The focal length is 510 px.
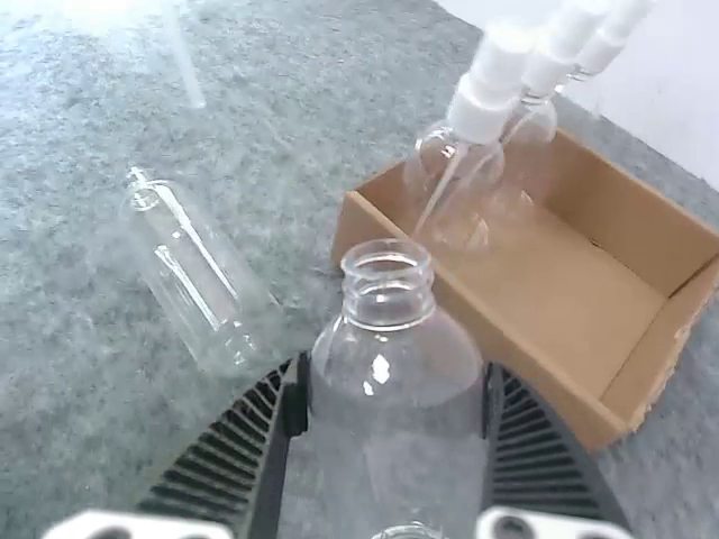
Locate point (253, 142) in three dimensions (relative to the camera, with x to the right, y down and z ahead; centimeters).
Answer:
(-7.2, -8.0, 31.5)

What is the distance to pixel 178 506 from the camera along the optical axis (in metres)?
0.082

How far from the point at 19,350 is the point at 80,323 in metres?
0.025

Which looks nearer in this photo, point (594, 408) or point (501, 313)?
point (594, 408)

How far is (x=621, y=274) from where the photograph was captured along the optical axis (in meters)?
0.336

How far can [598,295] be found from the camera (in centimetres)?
32.1

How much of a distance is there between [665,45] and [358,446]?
43.9cm

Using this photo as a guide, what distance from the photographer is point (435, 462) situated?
12.3cm

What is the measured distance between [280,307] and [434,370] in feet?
0.480

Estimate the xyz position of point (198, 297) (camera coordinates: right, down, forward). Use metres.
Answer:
(-0.084, 0.013, 0.247)

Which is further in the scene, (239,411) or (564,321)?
(564,321)

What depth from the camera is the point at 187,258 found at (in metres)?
0.258

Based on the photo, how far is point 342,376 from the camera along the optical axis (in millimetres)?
121

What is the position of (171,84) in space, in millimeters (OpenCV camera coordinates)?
(-129, -121, 331)

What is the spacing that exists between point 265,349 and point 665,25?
40.4cm

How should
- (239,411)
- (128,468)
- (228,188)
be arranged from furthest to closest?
(228,188), (128,468), (239,411)

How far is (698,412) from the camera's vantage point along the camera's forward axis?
287 mm

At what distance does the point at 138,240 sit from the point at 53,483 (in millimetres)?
117

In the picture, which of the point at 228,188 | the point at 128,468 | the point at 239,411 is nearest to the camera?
the point at 239,411

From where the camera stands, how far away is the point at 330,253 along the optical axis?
0.918 ft

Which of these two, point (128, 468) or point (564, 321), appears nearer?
point (128, 468)

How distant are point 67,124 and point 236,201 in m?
0.111

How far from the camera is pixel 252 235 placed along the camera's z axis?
273mm
